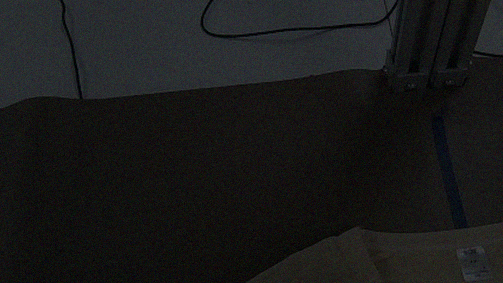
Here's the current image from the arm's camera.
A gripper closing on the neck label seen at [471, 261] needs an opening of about 2.1 cm.
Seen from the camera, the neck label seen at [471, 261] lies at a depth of 40.5 cm.
